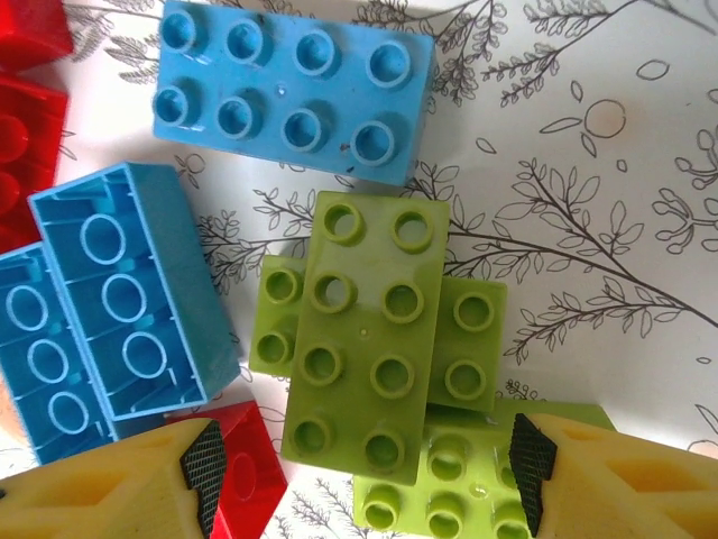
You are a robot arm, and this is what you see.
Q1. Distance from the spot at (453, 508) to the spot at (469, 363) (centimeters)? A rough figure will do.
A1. 4 cm

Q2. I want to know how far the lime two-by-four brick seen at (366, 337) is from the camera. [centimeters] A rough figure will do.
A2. 10 cm

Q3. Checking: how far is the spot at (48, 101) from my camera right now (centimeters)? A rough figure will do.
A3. 13 cm

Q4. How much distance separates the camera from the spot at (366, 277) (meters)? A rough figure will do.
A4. 0.10 m

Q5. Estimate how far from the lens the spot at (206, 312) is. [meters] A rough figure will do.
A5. 0.12 m

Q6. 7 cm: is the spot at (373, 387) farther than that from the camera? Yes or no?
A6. yes

